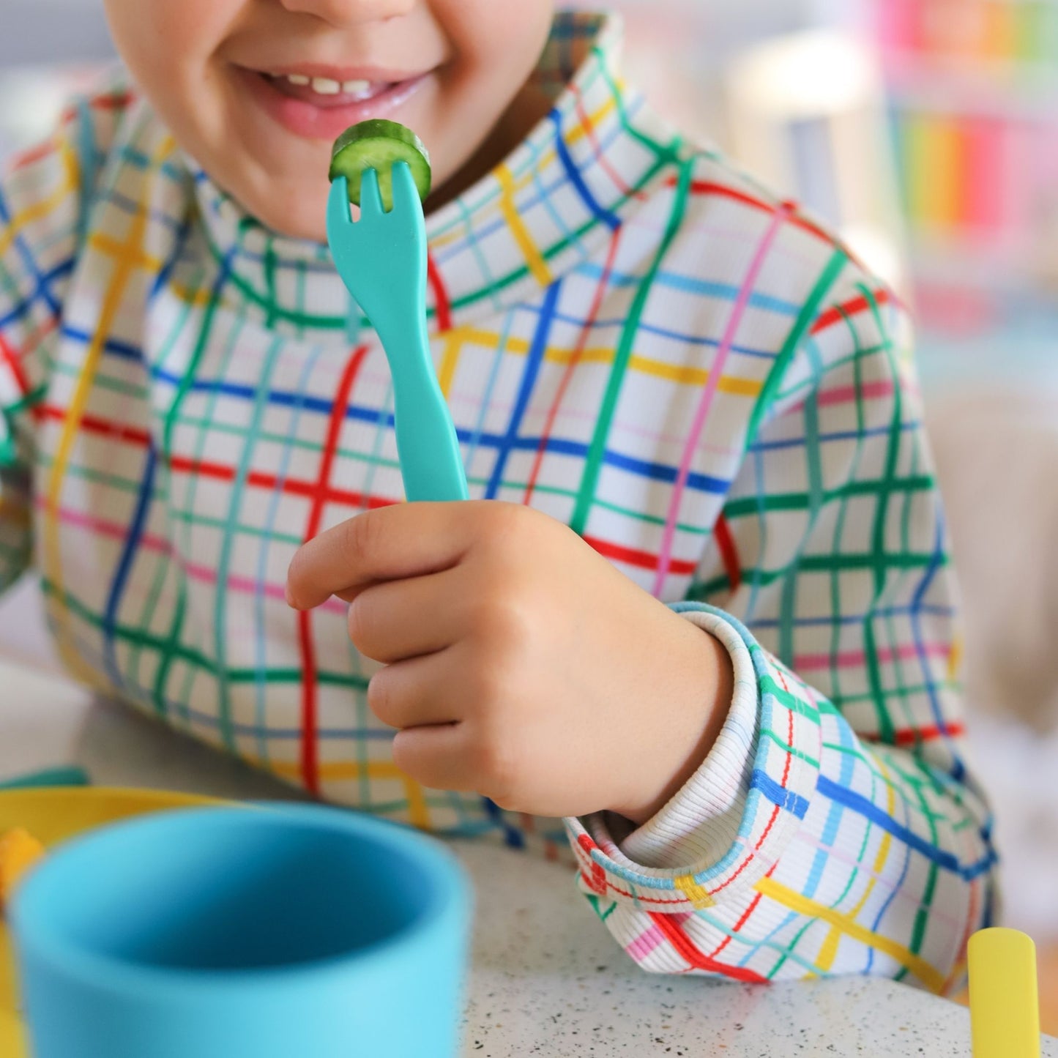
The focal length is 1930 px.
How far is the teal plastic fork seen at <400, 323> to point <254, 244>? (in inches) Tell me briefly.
Close to 8.2 inches.
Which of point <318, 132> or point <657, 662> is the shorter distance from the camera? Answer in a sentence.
The nearer one is point <657, 662>.
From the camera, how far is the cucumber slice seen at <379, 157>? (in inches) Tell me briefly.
Around 17.2 inches.
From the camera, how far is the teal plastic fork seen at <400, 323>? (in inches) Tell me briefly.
Close to 16.0 inches.
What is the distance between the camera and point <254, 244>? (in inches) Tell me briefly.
Estimated at 23.7 inches.
